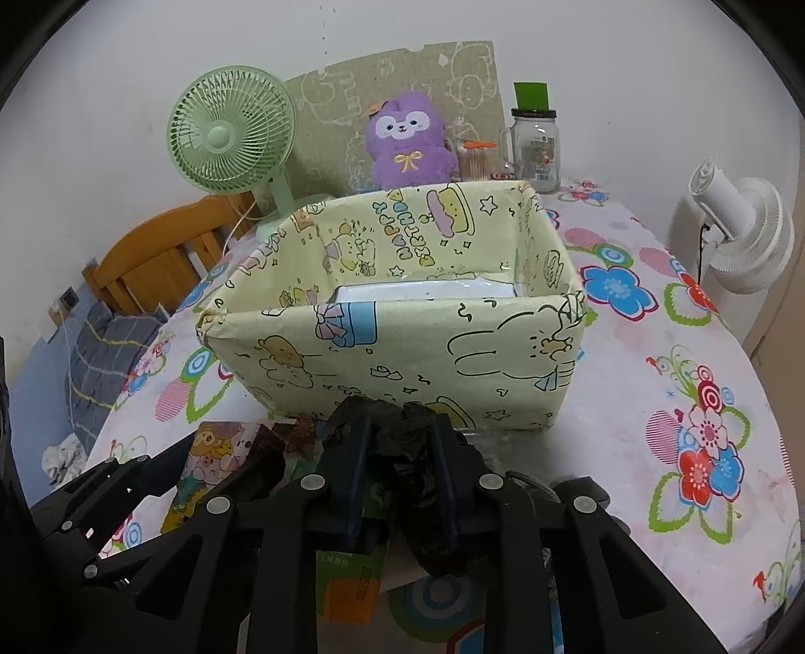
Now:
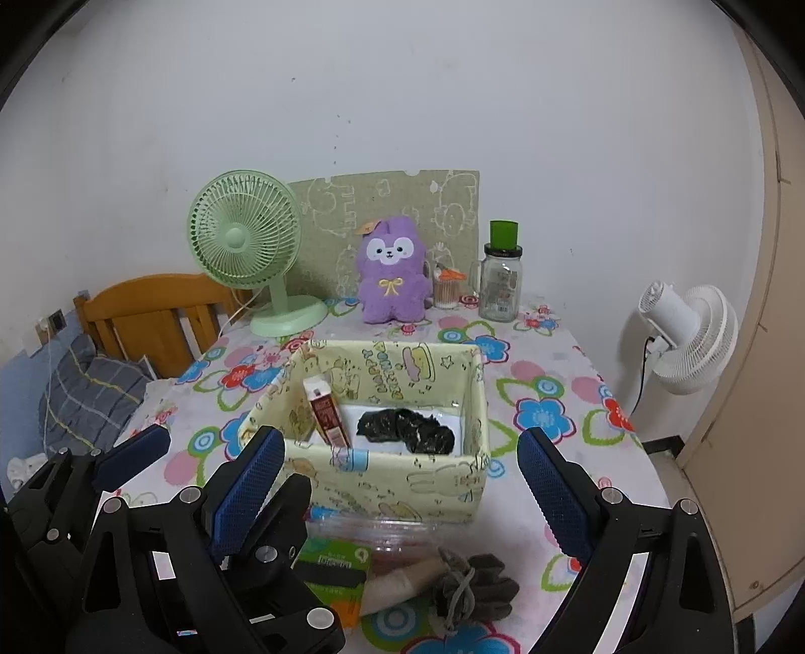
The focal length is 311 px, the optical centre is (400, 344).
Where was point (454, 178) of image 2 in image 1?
[464, 49]
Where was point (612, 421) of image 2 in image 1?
[694, 299]
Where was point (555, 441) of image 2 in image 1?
[636, 318]
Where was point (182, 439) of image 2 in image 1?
[176, 366]
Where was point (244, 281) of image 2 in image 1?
[238, 183]
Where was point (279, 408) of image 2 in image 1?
[262, 286]
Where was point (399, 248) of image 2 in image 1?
[412, 121]
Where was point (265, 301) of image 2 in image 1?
[270, 208]
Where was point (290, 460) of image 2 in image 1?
[260, 342]
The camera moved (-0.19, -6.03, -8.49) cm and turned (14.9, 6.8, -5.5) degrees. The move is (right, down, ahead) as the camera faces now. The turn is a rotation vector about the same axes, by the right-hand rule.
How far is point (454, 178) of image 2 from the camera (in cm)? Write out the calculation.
Match in image 1: (464, 49)
Lens distortion: too large to triangulate
Depth ≈ 57.6 cm
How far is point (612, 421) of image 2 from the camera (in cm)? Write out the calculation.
Match in image 1: (694, 299)
Lens distortion: too large to triangulate
Depth ≈ 32.2 cm
